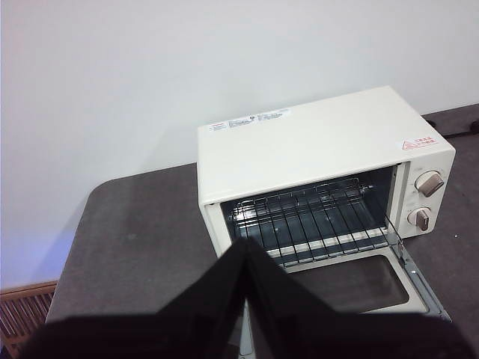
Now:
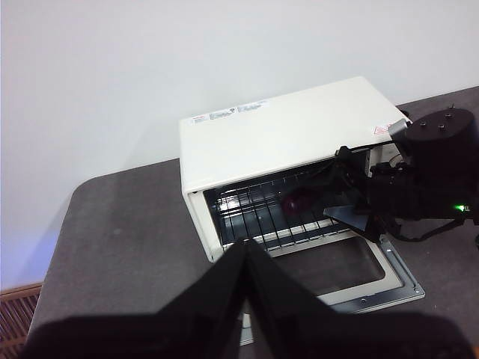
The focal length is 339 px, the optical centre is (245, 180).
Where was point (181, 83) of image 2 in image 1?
[201, 88]
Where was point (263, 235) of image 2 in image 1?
[279, 249]
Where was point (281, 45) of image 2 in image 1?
[304, 52]
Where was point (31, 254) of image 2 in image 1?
[46, 253]
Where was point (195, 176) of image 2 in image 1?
[213, 187]
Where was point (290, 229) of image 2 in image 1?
[308, 243]
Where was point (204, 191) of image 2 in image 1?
[221, 203]
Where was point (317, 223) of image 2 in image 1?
[337, 238]
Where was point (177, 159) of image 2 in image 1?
[195, 165]
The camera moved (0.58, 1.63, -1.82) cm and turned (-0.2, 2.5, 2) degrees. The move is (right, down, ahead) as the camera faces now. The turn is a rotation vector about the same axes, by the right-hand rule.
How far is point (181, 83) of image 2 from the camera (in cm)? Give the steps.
Match in image 1: (201, 88)
Lens distortion: small
Corrected for the turn = (201, 88) rotated by (0.2, -2.5, -2) degrees = (183, 88)
Parallax in y = 88 - 83 = 5 px, too small to triangulate
Depth by eye ~ 79.7 cm
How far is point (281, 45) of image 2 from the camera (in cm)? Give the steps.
Match in image 1: (304, 52)
Lens distortion: small
Corrected for the turn = (304, 52) rotated by (0.2, -2.5, -2) degrees = (284, 50)
Parallax in y = 50 - 45 = 5 px, too small to triangulate
Depth by eye ~ 78.2 cm
